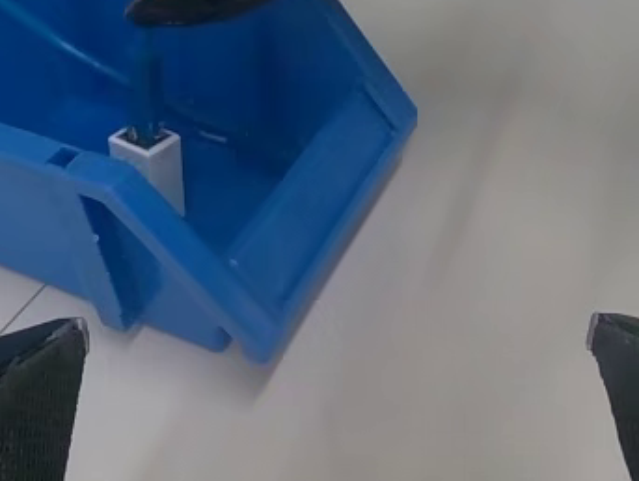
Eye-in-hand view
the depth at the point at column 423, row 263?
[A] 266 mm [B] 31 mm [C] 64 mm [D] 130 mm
[A] 266 mm
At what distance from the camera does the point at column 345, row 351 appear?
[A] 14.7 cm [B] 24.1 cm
[B] 24.1 cm
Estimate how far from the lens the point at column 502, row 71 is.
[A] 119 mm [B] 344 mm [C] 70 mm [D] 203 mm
[B] 344 mm
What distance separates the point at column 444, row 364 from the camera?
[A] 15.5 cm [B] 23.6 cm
[B] 23.6 cm
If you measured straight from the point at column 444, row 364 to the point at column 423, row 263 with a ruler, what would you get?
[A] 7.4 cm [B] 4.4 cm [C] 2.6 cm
[B] 4.4 cm
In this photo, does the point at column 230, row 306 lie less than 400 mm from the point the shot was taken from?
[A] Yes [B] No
[A] Yes
